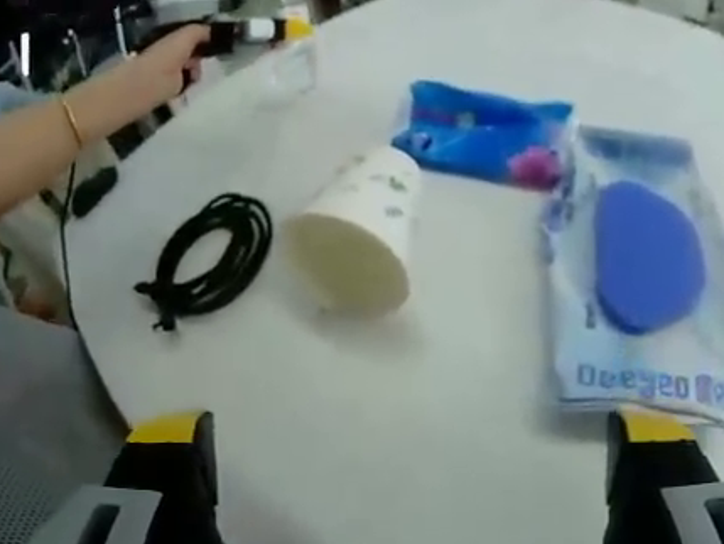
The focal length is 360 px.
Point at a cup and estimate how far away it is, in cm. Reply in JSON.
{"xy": [360, 228], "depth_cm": 14.9}
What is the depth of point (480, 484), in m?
0.13
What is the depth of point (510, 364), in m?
0.16
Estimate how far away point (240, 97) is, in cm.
46.5
